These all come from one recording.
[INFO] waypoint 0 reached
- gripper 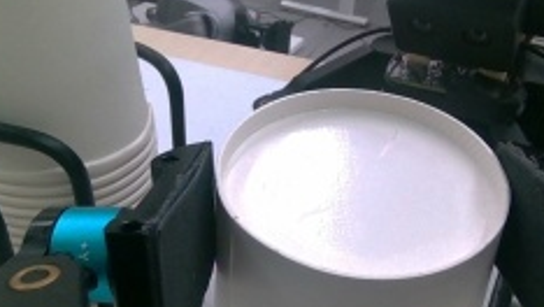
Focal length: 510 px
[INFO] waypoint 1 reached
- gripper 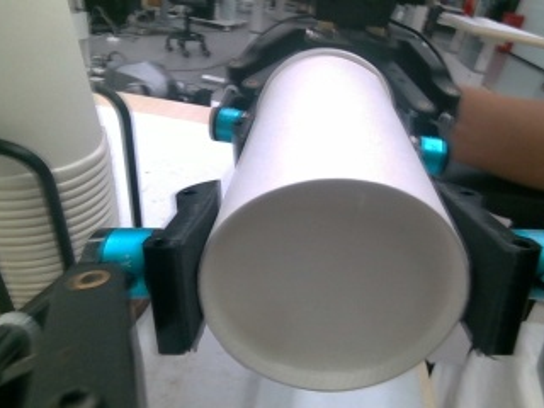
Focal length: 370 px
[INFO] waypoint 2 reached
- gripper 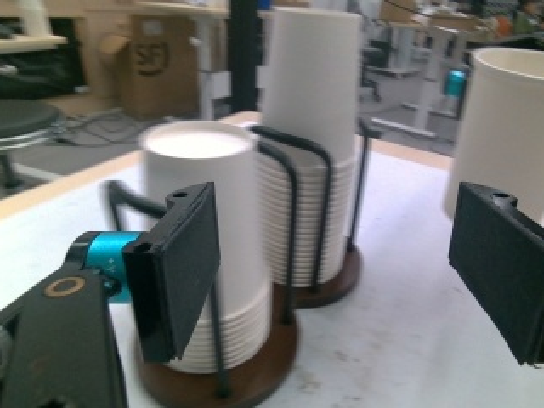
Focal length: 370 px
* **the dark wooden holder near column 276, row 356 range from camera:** 23 cm.
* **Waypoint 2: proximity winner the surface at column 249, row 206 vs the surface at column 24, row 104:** The surface at column 249, row 206.
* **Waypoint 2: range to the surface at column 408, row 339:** 26 cm.
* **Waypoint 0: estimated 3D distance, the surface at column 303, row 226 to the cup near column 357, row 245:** 1 cm.
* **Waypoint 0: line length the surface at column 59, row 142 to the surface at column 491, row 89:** 15 cm.
